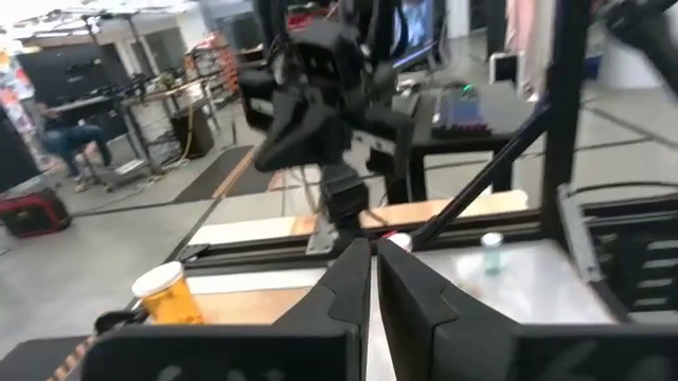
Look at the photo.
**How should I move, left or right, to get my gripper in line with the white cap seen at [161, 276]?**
left

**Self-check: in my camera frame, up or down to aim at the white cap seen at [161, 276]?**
down

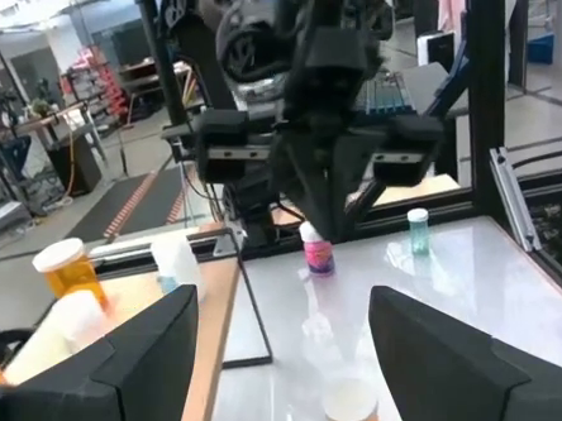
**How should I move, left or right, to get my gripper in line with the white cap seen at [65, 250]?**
left

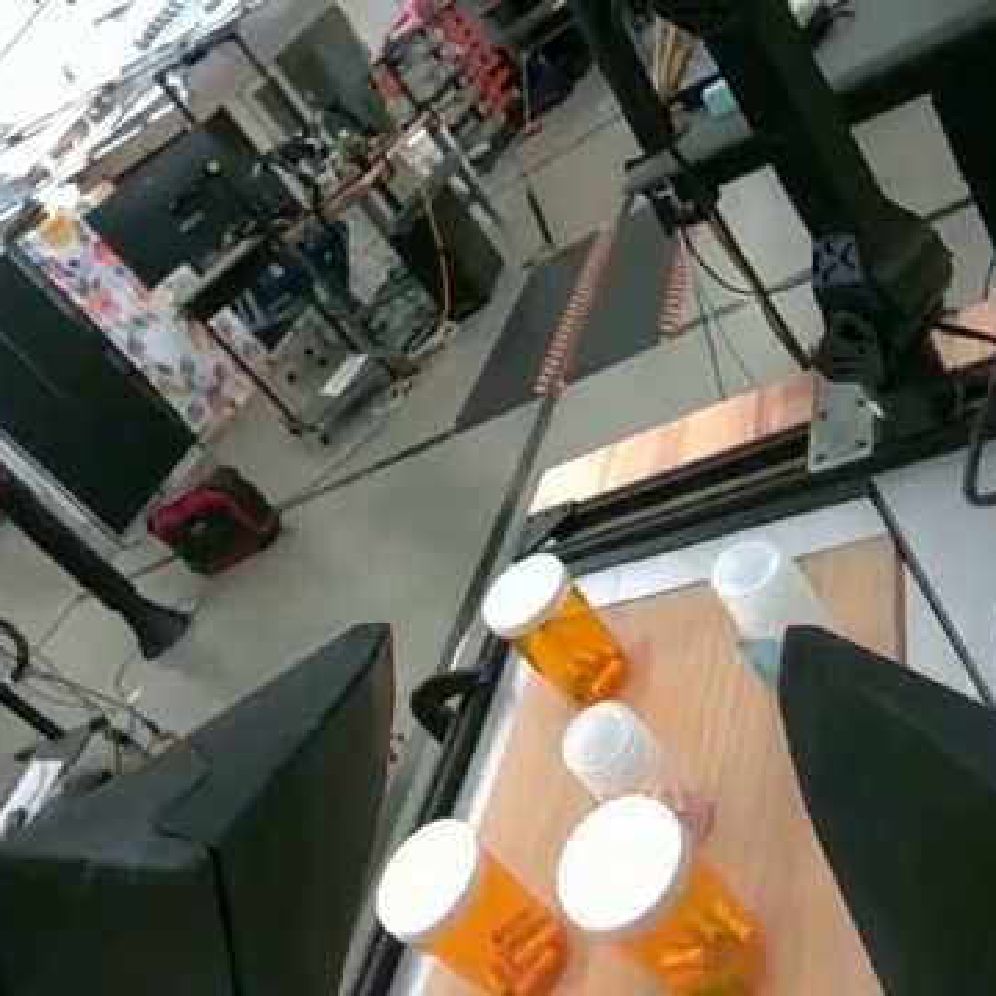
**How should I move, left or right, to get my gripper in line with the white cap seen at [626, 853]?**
right

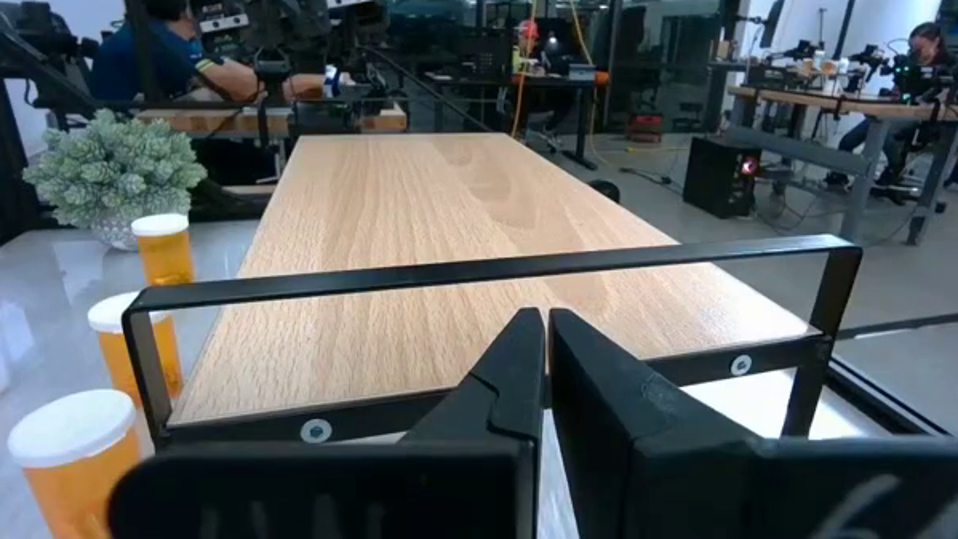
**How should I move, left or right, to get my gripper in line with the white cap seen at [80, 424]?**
left

